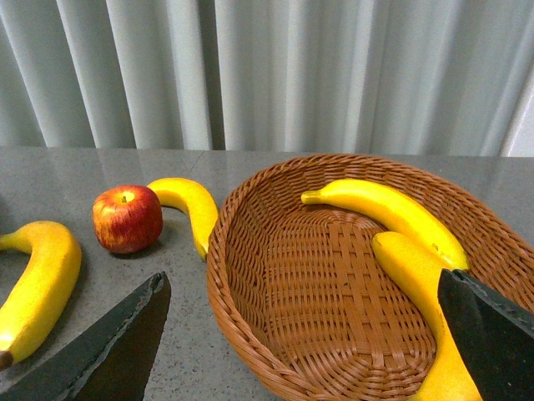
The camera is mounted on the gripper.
Query: Gripper needs to face the wicker basket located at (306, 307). What's the shift across and up/down?
Result: 1.0 in right and 5.7 in down
Query: The basket banana located at (412, 266), left or right of the fingertips, and how much?
Result: 4.4 in right
Query: How far should the end effector advance along its axis to be level with the wicker basket?
Result: 4.9 in
Query: Along the approach direction, how far is the basket banana located at (412, 266) past the fingertips?
Result: 5.4 in
